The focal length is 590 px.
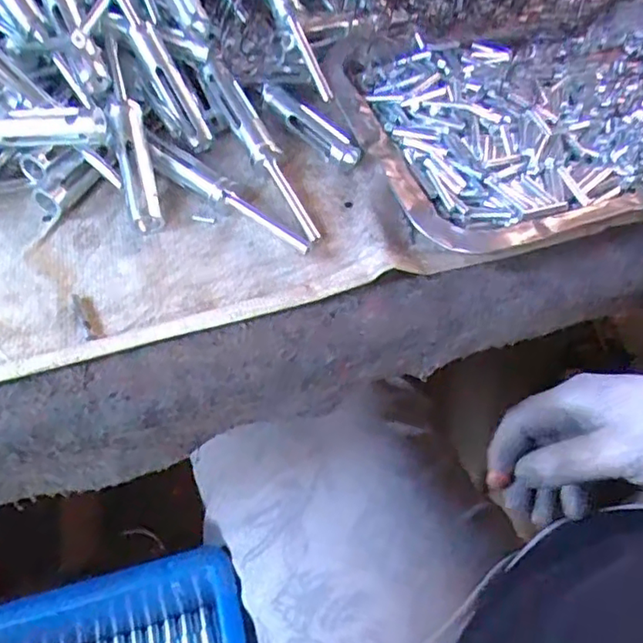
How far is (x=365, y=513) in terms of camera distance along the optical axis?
0.363 m

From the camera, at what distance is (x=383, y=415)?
41.2cm

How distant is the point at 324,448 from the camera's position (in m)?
0.388

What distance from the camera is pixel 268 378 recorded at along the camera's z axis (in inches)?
10.72

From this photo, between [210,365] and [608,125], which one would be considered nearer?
[210,365]

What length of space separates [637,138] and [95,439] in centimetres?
35.1

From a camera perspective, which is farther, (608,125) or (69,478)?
(608,125)

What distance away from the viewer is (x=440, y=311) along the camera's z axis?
29.5 cm

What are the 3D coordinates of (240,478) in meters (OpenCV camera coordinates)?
(-0.054, 0.105, 0.393)

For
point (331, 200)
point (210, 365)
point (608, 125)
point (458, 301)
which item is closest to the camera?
point (210, 365)

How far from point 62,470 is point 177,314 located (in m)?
0.092

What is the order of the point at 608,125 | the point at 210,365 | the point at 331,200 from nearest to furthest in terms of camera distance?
the point at 210,365
the point at 331,200
the point at 608,125

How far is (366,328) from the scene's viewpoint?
287 millimetres

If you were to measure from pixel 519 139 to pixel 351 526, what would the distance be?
0.248m

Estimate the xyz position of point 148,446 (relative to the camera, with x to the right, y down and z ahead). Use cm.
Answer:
(-8.2, 5.9, 28.0)

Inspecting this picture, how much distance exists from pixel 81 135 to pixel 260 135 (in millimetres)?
95

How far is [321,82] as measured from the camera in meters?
0.352

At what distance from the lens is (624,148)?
0.352 metres

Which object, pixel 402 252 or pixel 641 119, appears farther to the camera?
pixel 641 119

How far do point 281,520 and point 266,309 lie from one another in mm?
151

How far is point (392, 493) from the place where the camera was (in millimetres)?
374

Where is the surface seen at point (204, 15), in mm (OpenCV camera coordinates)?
(-68, -179, 344)
